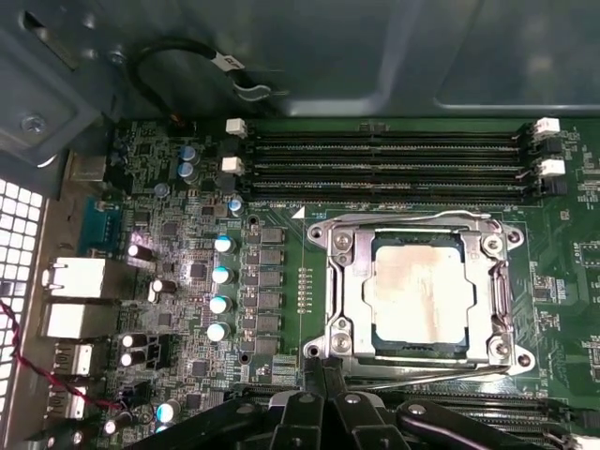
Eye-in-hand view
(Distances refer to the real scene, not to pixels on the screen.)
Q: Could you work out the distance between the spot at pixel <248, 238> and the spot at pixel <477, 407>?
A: 129 mm
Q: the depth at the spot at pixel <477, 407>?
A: 160 mm
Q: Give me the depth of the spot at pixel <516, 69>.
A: 158 mm
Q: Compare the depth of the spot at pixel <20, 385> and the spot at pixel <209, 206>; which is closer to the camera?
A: the spot at pixel <20, 385>
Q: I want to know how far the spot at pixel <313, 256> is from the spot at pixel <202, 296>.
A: 58 mm
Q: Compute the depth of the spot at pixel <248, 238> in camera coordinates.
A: 187 mm
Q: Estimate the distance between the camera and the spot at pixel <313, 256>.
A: 183 mm
